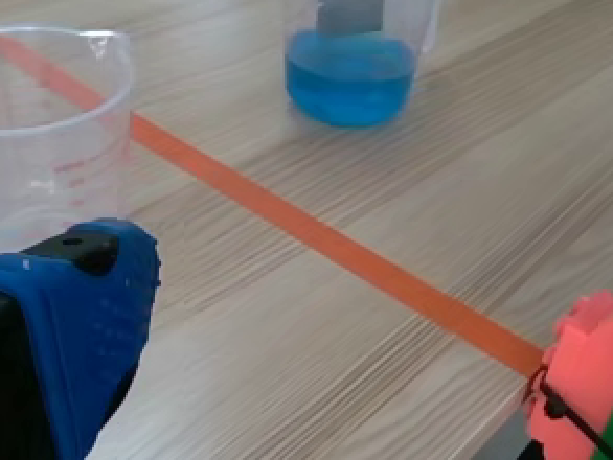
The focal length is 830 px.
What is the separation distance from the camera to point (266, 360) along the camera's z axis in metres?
0.34

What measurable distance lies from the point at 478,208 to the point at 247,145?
0.14 m

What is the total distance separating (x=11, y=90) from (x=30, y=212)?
2.63 inches

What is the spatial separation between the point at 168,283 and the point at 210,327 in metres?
0.04

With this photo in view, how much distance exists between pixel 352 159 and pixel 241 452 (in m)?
0.22

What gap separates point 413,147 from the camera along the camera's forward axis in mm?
491

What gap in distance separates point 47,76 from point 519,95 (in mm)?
322

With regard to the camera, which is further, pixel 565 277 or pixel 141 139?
pixel 141 139

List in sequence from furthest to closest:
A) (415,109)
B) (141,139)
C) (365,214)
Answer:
(415,109)
(141,139)
(365,214)

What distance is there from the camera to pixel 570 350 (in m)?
0.32

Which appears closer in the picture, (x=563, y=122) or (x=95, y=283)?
(x=95, y=283)

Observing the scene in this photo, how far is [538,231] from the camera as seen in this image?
1.412ft

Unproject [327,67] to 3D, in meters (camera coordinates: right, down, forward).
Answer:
(0.012, -0.091, 0.471)

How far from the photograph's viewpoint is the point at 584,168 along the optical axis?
19.15 inches

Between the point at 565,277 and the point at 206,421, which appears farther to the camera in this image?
the point at 565,277

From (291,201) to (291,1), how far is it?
11.9 cm

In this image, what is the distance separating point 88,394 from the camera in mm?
111

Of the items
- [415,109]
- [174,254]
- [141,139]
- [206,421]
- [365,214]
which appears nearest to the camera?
[206,421]

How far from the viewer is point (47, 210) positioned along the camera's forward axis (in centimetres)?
33.7

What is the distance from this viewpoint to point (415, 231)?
420mm

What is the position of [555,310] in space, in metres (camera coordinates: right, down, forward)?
(0.115, 0.038, 0.378)

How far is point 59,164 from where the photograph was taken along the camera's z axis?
32.6 cm

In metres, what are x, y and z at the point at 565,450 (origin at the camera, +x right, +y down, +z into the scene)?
(0.106, 0.091, 0.331)
